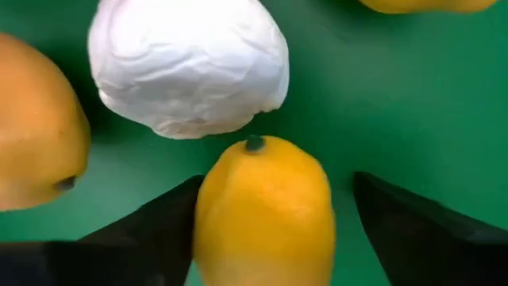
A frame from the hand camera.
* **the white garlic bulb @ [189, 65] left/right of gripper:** Left
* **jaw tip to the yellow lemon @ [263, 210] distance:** 4.2 cm
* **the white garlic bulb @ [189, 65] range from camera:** 5.7 cm
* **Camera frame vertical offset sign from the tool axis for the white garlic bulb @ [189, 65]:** Up
